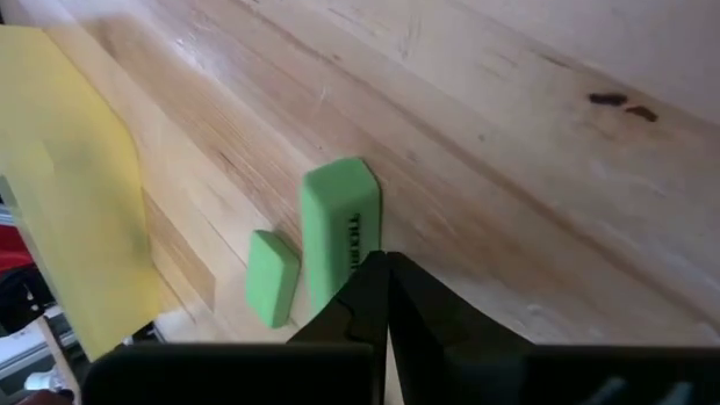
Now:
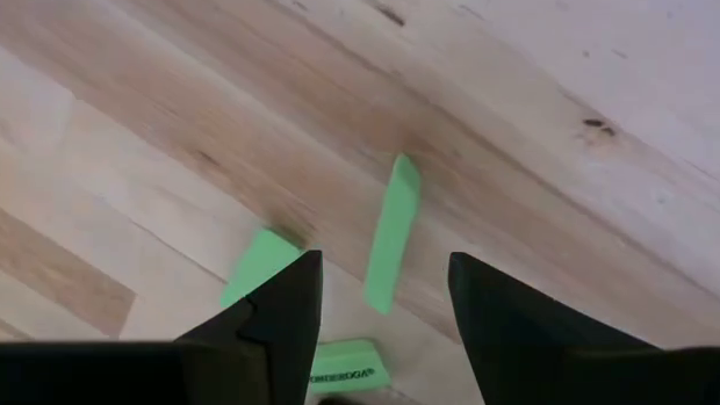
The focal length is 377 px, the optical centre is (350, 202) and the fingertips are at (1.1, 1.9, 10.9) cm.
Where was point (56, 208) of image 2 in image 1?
[169, 199]
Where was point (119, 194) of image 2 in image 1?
[192, 190]
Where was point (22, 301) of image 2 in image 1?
[172, 270]
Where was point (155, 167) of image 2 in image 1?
[203, 167]
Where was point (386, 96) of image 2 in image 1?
[333, 88]
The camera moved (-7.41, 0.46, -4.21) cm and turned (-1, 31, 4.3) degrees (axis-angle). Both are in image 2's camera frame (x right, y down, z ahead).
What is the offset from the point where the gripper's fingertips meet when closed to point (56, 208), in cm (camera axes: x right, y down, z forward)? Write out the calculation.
Same point in image 1: (169, 199)
Lens distortion: small
With the camera's turn undone = (169, 199) rotated by (1, -31, -4.3) degrees = (-222, 222)
Parallax in x = -222 - 56 = -278 px
Pixels from centre = -222 - 350 = -572 px
Depth = (focal length × move right - pixels from centre × move ahead) / parallax = (377 × (-7.41) - (-572) × (-4.21)) / (-278) = (-2793.57 - 2408.12) / (-278) = -5201.69 / (-278) = 18.7 cm
Right of the camera ≈ -14.8 cm
Down from the camera ≈ 0.3 cm
From the fingertips = (right, down, depth) - fingertips = (-14.8, 0.3, 18.7) - (1.1, 1.9, 10.9) = (-15.9, -1.6, 7.8) cm
Between the fingers? no
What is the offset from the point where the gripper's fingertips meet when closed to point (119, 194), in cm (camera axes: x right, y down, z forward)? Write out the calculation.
Same point in image 1: (192, 190)
Lens distortion: small
With the camera's turn undone = (192, 190) rotated by (1, -31, -4.3) degrees = (-165, 204)
Parallax in x = -165 - 119 = -284 px
Pixels from centre = -165 - 350 = -515 px
Depth = (focal length × move right - pixels from centre × move ahead) / parallax = (377 × (-7.41) - (-515) × (-4.21)) / (-284) = (-2793.57 - 2168.15) / (-284) = -4961.72 / (-284) = 17.5 cm
Right of the camera ≈ -10.9 cm
Down from the camera ≈ -0.4 cm
From the fingertips = (right, down, depth) - fingertips = (-10.9, -0.4, 17.5) - (1.1, 1.9, 10.9) = (-12.0, -2.3, 6.6) cm
Between the fingers? no
